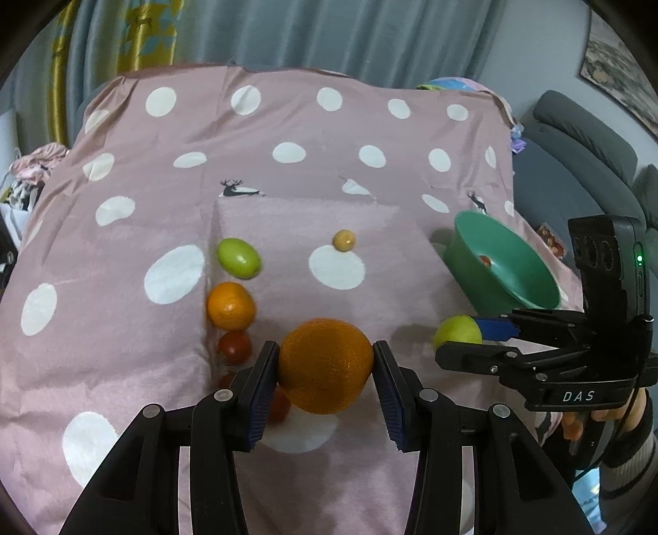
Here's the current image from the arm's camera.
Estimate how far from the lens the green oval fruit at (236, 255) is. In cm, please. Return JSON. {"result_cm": 23.9}
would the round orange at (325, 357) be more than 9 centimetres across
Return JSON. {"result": false}
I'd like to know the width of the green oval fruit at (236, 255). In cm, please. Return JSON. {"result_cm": 3.6}
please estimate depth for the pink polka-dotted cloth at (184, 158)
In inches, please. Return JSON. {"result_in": 15.8}
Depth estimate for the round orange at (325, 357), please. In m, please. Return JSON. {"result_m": 0.095}
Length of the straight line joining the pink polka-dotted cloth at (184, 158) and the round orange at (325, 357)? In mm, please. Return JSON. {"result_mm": 495}
